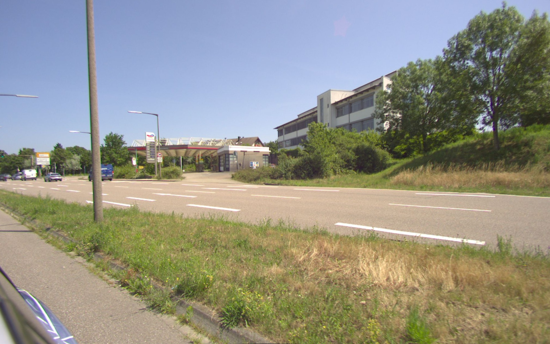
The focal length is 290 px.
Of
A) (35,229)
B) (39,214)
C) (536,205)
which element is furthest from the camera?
(39,214)

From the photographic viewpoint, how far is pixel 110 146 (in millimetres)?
61229

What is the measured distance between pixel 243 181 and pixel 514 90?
21.6 m

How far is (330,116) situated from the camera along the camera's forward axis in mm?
60568

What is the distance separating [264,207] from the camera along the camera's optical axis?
10695mm

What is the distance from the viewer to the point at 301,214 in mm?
8965

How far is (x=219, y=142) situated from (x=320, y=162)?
43.9 metres

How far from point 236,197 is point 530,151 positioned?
2030 cm

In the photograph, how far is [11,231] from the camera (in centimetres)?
786

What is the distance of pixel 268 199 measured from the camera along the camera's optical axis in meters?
13.4

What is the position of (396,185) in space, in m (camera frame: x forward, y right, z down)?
(17.26, 7.59, 0.83)

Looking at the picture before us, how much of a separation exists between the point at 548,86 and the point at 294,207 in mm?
17776

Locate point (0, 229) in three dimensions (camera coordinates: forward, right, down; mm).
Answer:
(8263, -7822, 1634)

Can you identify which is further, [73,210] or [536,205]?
[73,210]

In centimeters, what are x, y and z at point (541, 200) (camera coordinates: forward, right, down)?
(994, 941, 98)

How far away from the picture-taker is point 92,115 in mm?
7297

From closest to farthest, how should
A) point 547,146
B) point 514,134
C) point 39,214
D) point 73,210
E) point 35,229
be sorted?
point 35,229
point 39,214
point 73,210
point 547,146
point 514,134

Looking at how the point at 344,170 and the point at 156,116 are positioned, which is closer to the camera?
the point at 344,170

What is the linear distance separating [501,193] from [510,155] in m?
10.4

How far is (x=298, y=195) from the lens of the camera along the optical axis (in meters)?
14.8

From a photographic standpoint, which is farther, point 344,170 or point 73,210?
point 344,170

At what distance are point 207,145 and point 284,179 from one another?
48.9 m

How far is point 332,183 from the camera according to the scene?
71.9 feet
